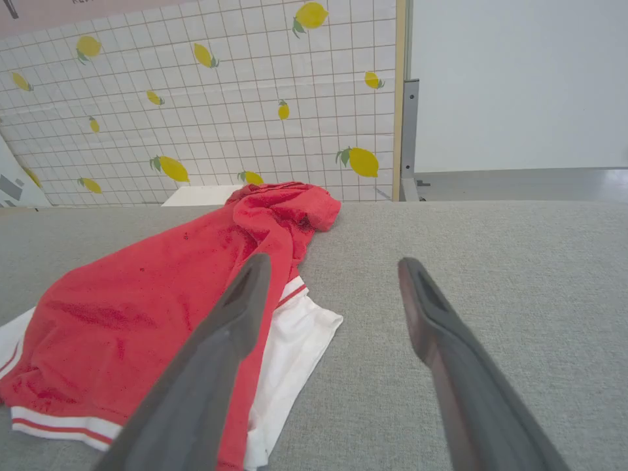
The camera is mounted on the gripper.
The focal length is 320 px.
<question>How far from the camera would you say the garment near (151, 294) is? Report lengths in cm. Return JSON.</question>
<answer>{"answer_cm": 29.4}</answer>
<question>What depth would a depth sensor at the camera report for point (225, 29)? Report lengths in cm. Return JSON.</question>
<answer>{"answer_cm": 75.5}</answer>
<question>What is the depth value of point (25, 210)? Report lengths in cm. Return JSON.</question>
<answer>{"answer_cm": 122.9}</answer>
